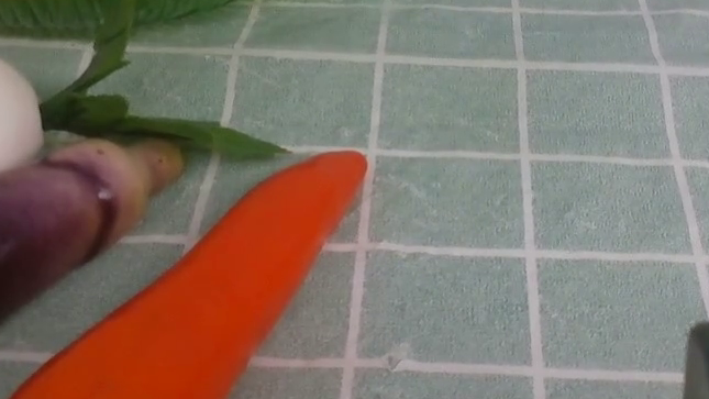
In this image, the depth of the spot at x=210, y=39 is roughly 35 cm.
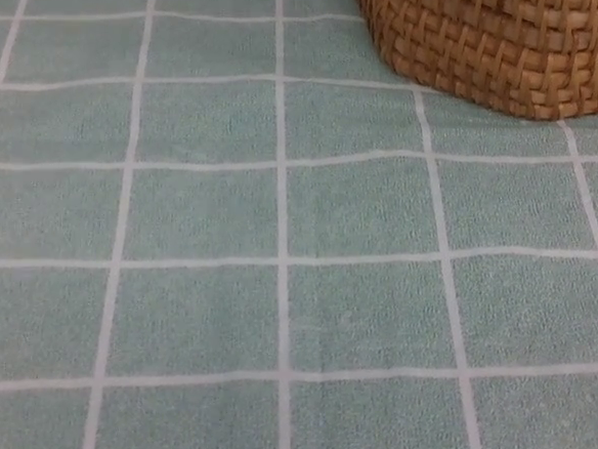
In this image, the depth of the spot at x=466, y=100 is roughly 32 cm.
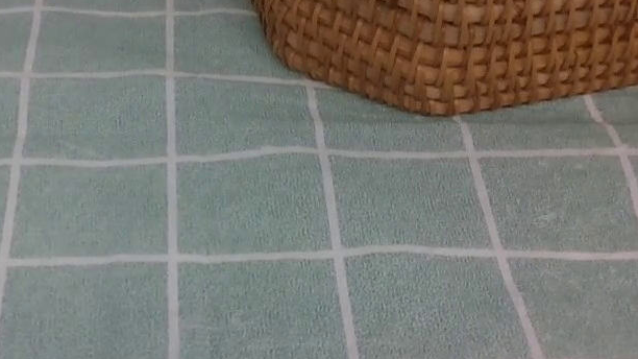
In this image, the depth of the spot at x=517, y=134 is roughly 32 cm.
